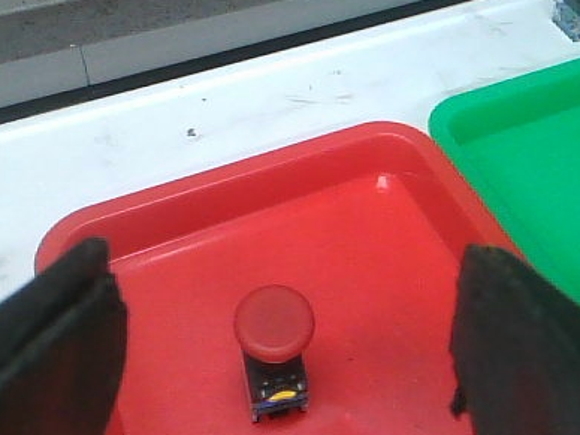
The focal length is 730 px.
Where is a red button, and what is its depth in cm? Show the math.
Position in the image: (272, 316)
Opposite edges: (235, 324), (313, 324)
Size in pixels = 313 - 235 = 78 px
Real size ≈ 3.6 cm
Depth = focal length × real size / size in pixels = 730 × 3.6 / 78 = 33.7 cm
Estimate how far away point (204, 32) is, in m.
0.563
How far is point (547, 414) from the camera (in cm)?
8.5
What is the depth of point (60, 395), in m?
0.087
